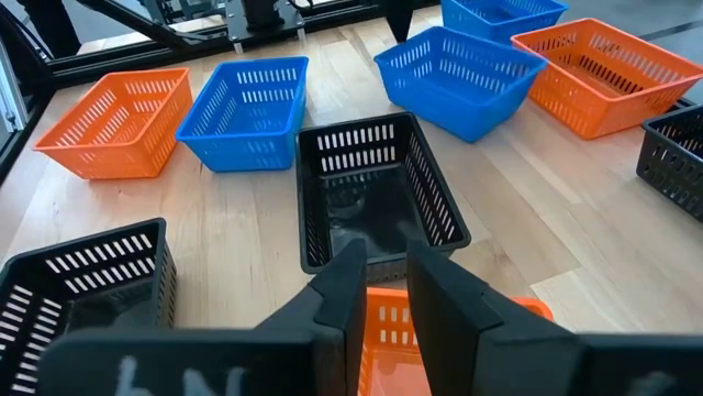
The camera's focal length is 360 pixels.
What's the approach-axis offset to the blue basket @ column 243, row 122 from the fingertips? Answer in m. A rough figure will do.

0.36

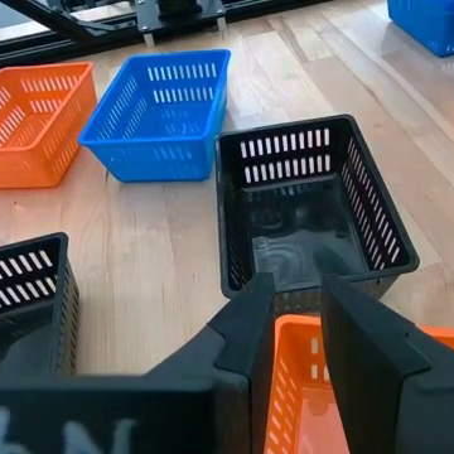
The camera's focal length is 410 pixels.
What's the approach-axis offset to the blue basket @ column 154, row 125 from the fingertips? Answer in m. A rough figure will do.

0.36

